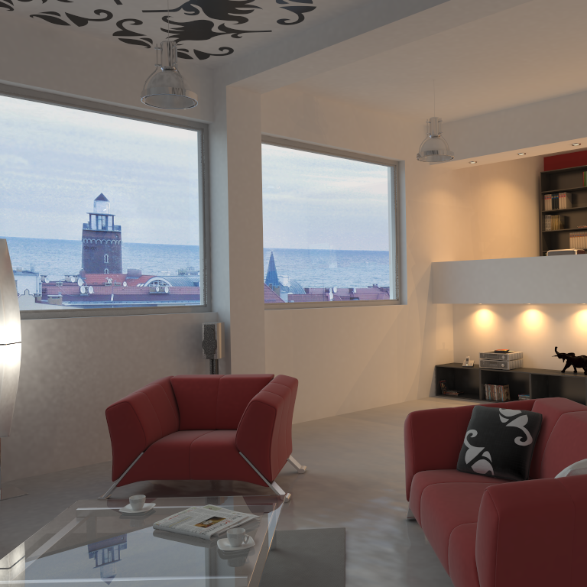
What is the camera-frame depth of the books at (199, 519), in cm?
315.6
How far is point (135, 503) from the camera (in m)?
3.35
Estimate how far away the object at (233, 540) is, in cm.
287.6
